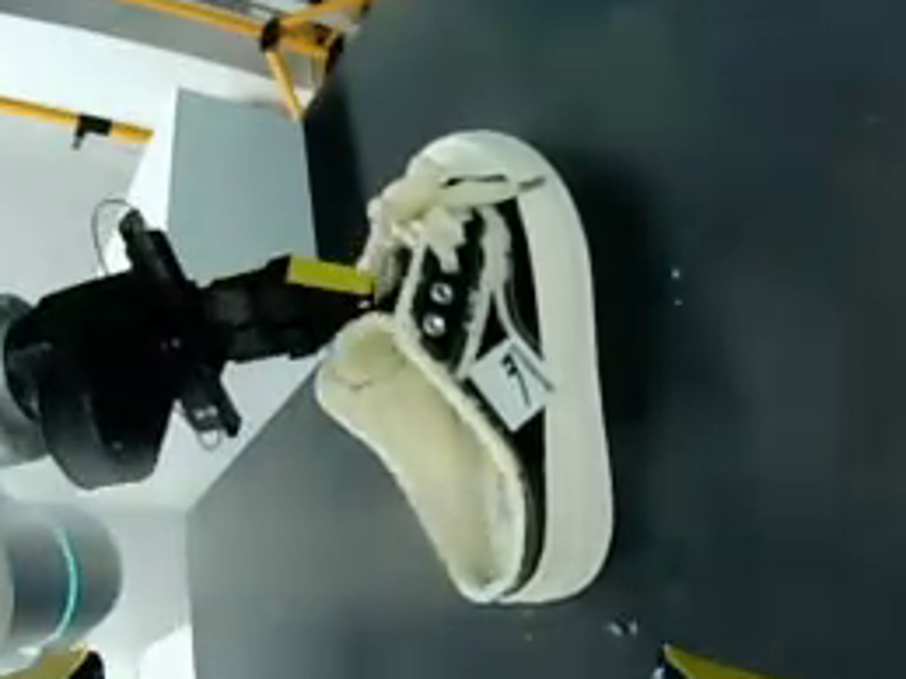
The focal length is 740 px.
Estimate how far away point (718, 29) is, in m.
0.293
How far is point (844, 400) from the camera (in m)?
0.233
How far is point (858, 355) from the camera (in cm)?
22.9
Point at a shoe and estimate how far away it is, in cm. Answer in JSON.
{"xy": [466, 383], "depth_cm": 30.4}
